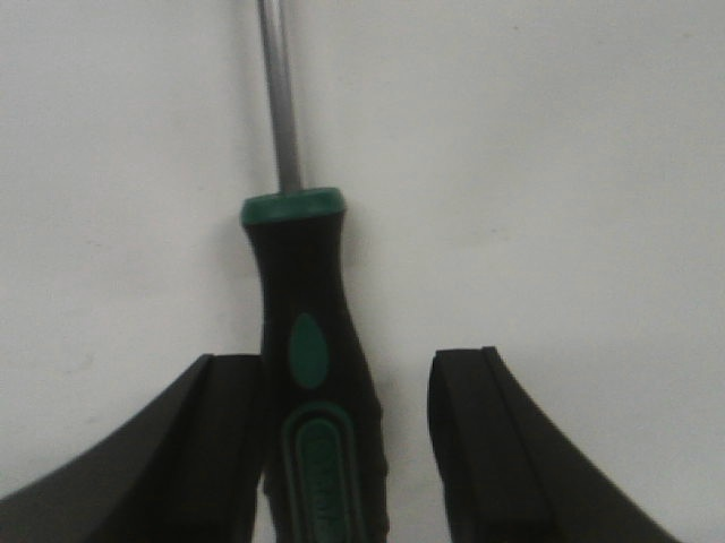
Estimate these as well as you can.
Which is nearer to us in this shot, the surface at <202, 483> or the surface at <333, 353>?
The surface at <202, 483> is closer to the camera.
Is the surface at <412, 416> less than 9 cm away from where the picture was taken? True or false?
False.
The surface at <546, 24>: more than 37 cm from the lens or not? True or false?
False.
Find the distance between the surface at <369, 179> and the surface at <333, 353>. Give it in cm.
~5.1 cm
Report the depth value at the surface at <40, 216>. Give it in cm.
Roughly 14.4 cm from the viewpoint.
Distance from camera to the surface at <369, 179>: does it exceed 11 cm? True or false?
True.
